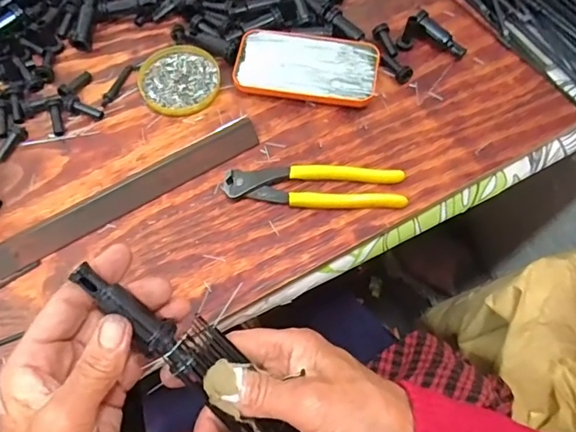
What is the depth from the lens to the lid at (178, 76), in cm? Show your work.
Edge pixels: (137, 79), (220, 79)
Real span parallel to the image plane ≈ 8.8 cm
Span in the image = 220 − 137 = 83 px
Focal length ≈ 490 px
Depth = focal length × real span / span in the image = 490 × 8.8 / 83 = 52.0 cm
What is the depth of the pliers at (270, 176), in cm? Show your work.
Edge pixels: (223, 181), (401, 181)
Real span parallel to the image plane ≈ 16.6 cm
Span in the image = 401 − 223 = 178 px
Depth = focal length × real span / span in the image = 490 × 16.6 / 178 = 45.7 cm
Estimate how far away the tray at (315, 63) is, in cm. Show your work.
Edge pixels: (236, 58), (377, 76)
Real span parallel to the image plane ≈ 14.8 cm
Span in the image = √((377 − 236)² + (76 − 58)²) = 142 px
Depth = focal length × real span / span in the image = 490 × 14.8 / 142 = 51.1 cm
